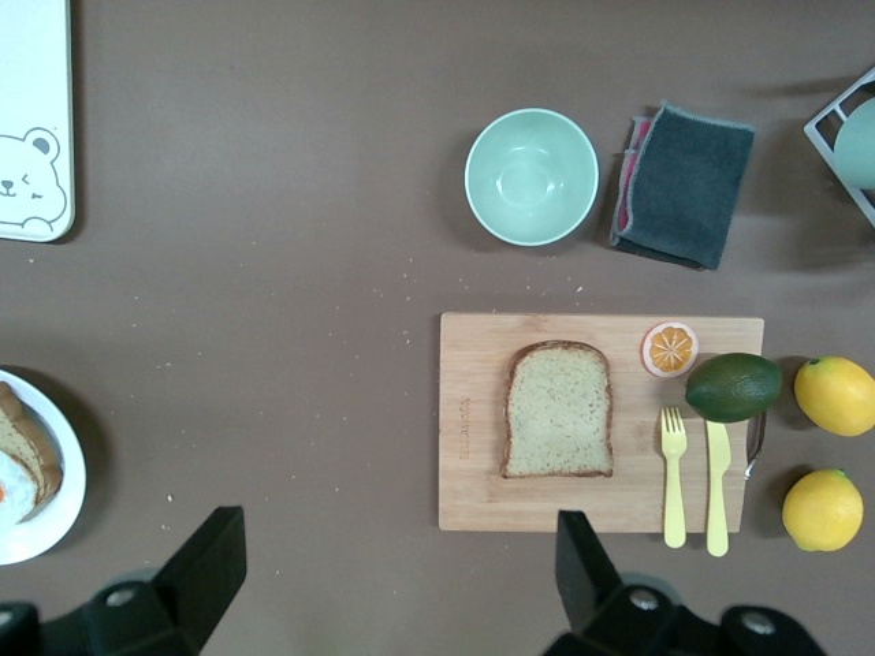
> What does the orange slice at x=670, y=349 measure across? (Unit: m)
about 0.057m
